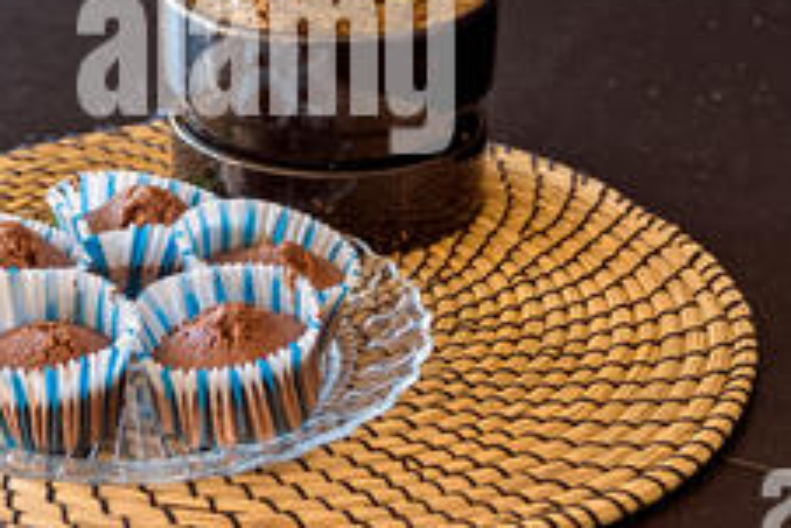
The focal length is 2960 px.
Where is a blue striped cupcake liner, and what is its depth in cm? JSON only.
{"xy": [47, 389], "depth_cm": 105.9}
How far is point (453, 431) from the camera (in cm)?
110.1
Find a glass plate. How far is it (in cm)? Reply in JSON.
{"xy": [138, 442], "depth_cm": 108.1}
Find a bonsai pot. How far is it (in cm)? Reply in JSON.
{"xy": [334, 110], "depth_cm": 121.5}
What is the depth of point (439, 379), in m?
1.144
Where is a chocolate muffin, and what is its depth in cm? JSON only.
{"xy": [229, 337], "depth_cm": 108.9}
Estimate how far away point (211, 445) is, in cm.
107.8
